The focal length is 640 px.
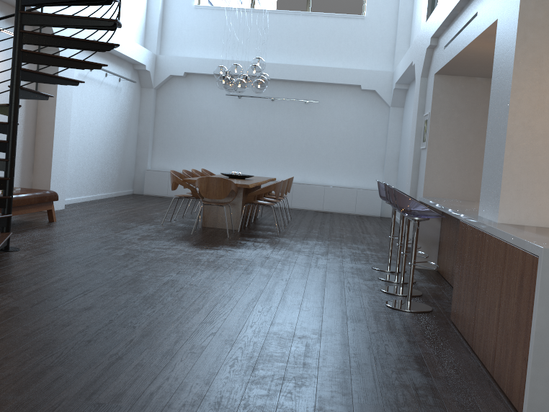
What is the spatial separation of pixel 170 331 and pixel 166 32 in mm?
12368

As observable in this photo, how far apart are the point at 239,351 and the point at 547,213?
2301 millimetres

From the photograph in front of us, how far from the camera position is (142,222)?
32.3 ft

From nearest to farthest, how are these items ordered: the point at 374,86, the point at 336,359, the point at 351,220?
the point at 336,359, the point at 351,220, the point at 374,86

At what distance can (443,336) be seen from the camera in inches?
183

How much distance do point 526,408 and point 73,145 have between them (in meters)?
9.95

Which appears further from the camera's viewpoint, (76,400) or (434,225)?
(434,225)

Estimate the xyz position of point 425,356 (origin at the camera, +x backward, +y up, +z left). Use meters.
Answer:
(-4.10, -0.96, -0.96)

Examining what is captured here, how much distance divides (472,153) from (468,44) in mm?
2578

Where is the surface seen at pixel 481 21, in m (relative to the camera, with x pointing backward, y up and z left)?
(-5.97, 1.74, -1.95)

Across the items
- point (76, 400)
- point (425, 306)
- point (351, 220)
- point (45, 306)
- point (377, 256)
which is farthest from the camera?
point (351, 220)

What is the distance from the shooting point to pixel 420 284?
660 cm

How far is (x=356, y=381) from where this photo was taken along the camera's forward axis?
3531 mm

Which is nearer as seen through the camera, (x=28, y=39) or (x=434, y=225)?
(x=28, y=39)

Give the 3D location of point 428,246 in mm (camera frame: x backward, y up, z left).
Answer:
(-7632, -482, -1829)

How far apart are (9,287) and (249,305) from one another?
1870 millimetres

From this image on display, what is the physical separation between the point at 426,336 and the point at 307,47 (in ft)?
37.5

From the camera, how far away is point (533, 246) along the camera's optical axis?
3.23 metres

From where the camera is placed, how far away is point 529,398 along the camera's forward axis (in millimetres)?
3139

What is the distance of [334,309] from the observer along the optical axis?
5.18m

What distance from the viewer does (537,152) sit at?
172 inches

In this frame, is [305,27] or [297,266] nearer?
[297,266]

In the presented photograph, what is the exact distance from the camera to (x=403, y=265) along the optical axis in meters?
6.10
